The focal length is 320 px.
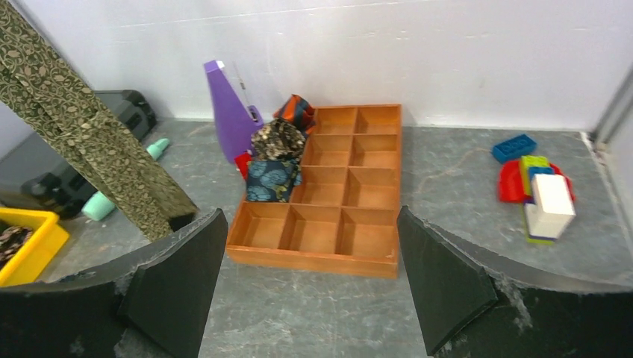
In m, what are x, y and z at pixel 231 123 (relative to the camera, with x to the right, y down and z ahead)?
(-0.161, -0.110, 0.625)

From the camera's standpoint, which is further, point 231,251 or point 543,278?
point 231,251

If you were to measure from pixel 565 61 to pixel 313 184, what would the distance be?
0.462 meters

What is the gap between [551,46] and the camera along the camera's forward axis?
50.6 centimetres

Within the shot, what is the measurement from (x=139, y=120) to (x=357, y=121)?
0.537 meters

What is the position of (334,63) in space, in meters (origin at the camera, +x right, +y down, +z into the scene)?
(0.037, -0.227, 0.625)

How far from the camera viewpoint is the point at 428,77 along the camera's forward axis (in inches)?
23.58

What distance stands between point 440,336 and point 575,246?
472mm

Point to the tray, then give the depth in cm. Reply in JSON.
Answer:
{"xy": [313, 259], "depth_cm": 45.9}

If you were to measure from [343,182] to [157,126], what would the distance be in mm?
566

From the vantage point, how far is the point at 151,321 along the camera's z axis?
0.269ft

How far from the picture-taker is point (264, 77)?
2.260 ft

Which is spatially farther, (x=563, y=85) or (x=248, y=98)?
(x=248, y=98)

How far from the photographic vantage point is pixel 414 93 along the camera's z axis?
24.78 inches

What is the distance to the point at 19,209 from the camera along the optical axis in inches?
25.95

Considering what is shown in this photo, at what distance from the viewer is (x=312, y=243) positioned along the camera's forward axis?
20.45 inches

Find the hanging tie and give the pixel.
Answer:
(89,142)

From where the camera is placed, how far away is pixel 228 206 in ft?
2.009

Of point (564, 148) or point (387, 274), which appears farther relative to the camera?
point (564, 148)
